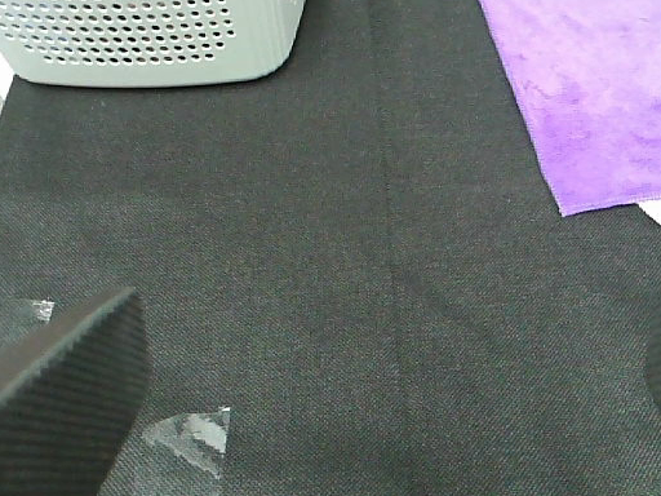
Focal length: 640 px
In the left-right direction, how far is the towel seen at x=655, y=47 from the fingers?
It comes to 18.1 centimeters to the right.

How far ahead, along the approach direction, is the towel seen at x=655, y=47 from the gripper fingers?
33.6 centimeters ahead.

